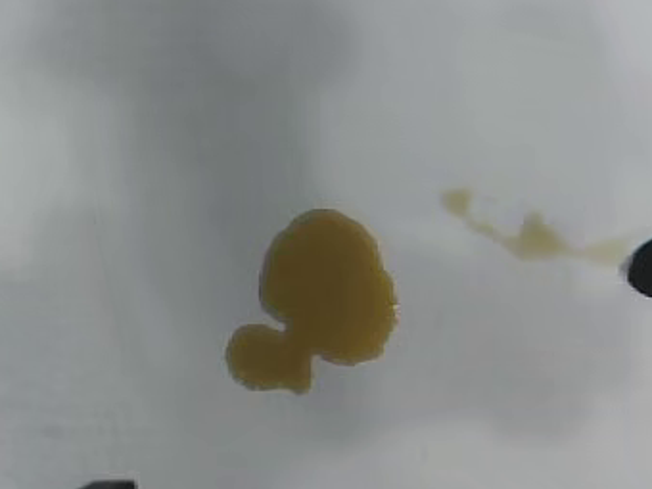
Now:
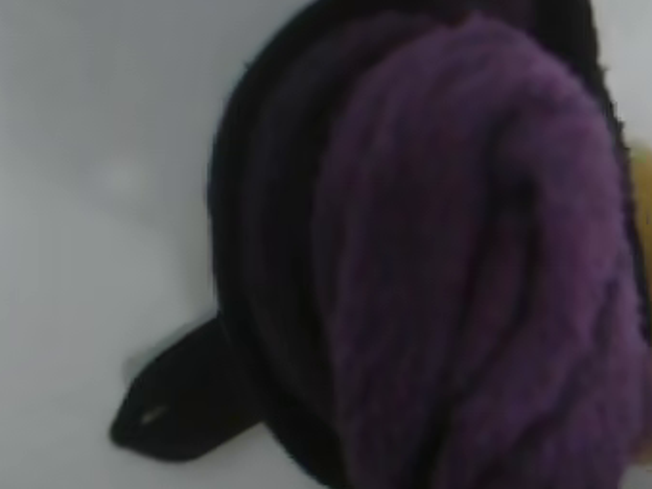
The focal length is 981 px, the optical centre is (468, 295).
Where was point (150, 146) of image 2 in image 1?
[95, 244]
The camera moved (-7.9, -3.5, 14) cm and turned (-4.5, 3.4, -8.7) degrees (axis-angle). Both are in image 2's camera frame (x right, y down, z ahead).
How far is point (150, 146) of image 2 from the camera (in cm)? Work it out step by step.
Same point in image 1: (95, 244)
Lens distortion: small
Corrected for the turn = (95, 244) rotated by (4.5, -3.4, 8.7) degrees = (41, 102)
Parallax in x = 41 - 150 = -109 px
Pixels from centre = 41 - 468 = -427 px
Depth = (focal length · move right - pixels from centre · move ahead) / parallax = (981 · (-7.9) - (-427) · 14) / (-109) = (-7749.9 - (-5978)) / (-109) = -1771.9 / (-109) = 16.3 cm
